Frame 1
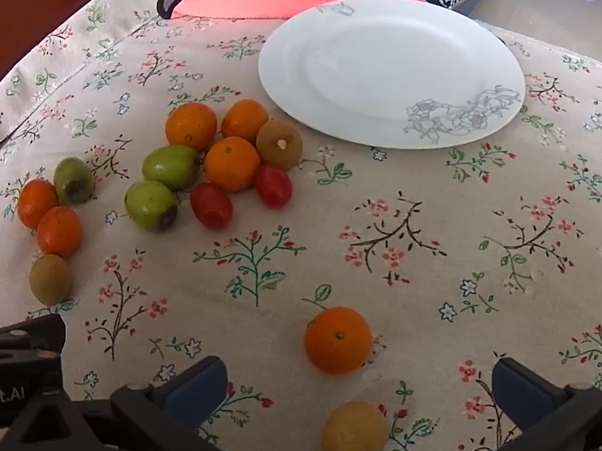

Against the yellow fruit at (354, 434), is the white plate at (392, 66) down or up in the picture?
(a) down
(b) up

(b) up

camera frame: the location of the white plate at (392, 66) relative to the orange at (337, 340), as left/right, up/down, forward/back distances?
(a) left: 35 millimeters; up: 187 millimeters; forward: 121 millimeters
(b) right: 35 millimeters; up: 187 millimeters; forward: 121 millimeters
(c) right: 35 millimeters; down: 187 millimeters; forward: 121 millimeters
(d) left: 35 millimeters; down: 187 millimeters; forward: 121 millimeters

(b) right: 35 millimeters; up: 187 millimeters; forward: 121 millimeters

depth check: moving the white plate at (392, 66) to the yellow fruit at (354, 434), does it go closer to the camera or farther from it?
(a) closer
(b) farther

(a) closer

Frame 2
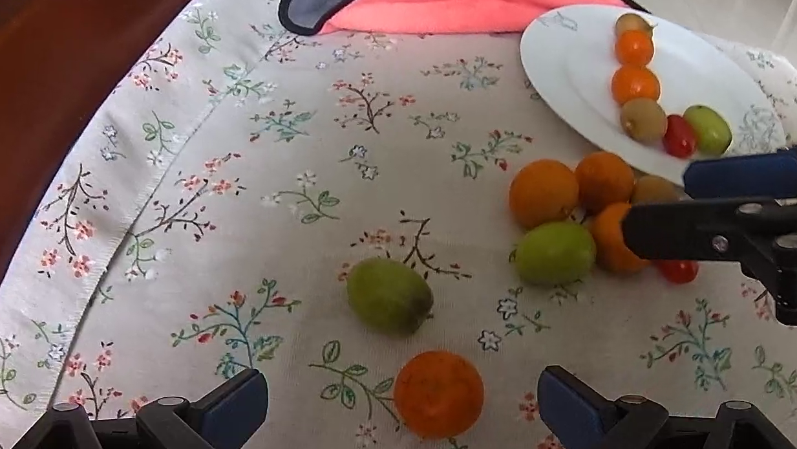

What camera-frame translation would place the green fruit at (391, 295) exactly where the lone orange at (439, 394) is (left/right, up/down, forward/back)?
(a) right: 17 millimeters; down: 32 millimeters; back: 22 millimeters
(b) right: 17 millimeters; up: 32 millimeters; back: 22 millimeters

(a) right: 17 millimeters; down: 32 millimeters; back: 22 millimeters

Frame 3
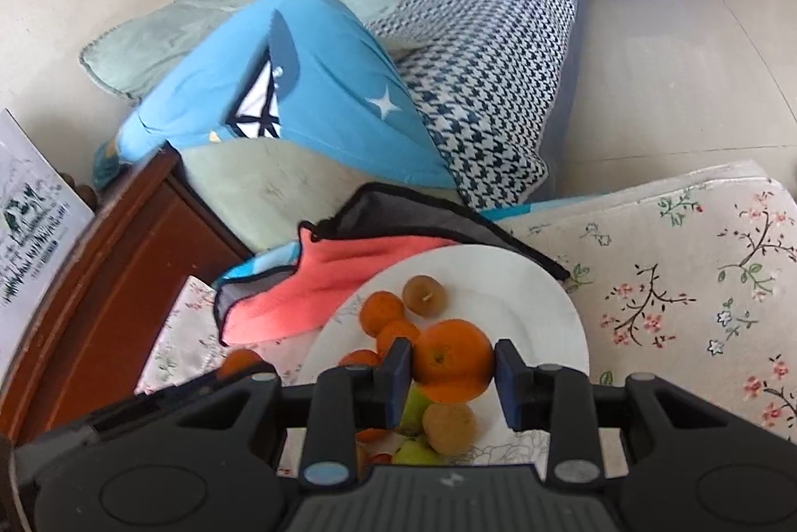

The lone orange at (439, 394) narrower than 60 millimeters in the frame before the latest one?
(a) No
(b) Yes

(b) Yes

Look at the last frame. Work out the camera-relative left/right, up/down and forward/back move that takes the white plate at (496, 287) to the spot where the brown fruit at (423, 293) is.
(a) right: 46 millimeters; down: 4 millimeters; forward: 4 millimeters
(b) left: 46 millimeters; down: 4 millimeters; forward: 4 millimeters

(b) left: 46 millimeters; down: 4 millimeters; forward: 4 millimeters

